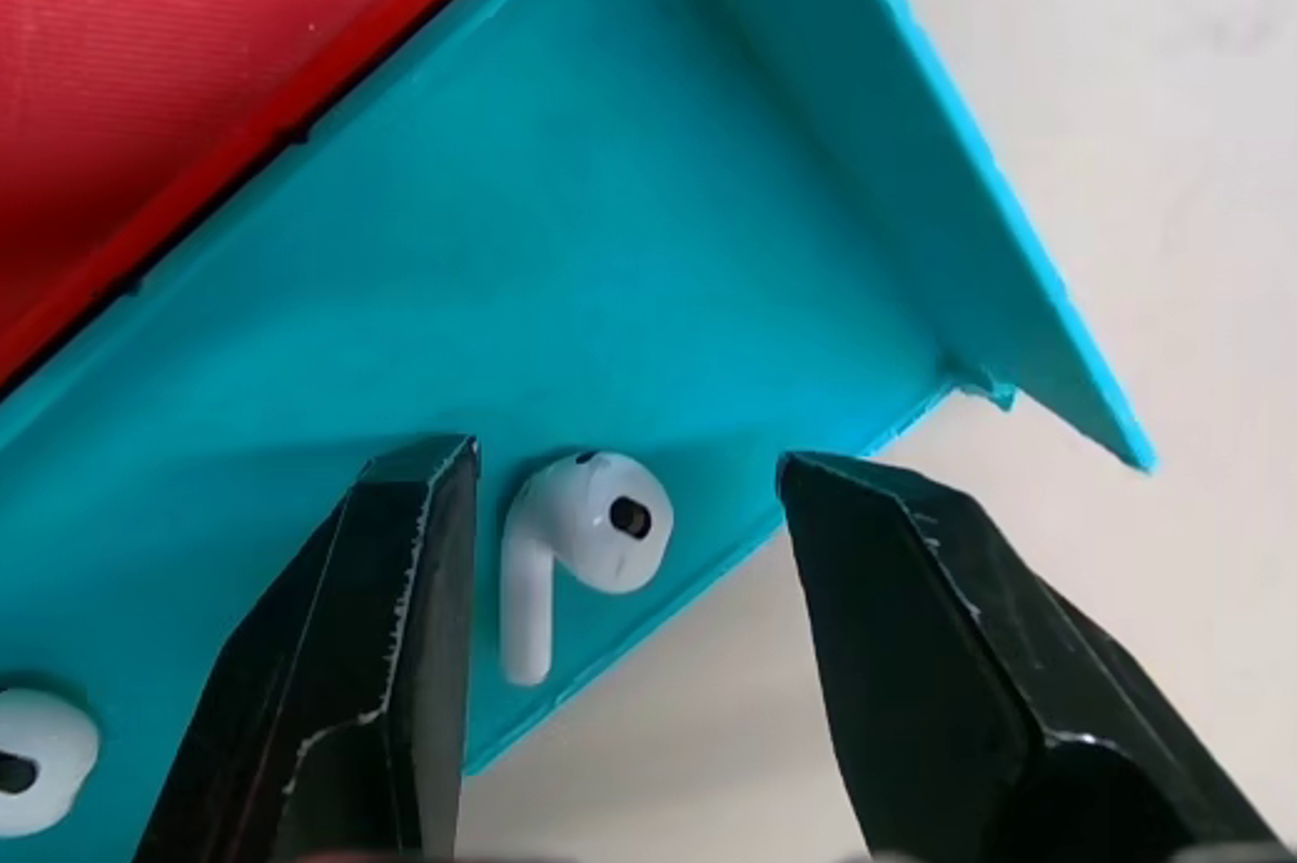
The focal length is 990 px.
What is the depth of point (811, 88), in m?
0.098
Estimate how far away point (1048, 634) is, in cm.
6.9
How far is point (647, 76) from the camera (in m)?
0.103
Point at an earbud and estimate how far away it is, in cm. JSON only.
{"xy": [594, 515], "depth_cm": 10.6}
